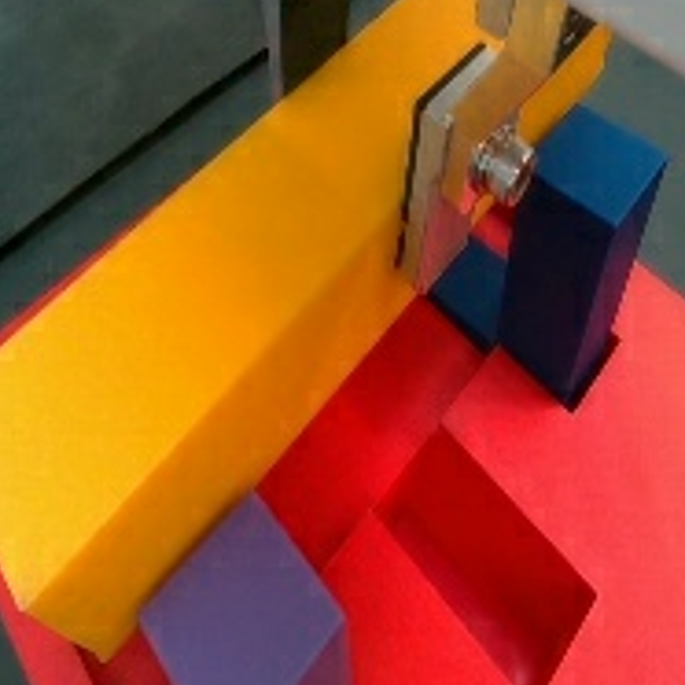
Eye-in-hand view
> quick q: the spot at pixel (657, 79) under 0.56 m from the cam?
Yes
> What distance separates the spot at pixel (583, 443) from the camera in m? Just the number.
0.196
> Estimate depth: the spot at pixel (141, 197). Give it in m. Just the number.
0.322
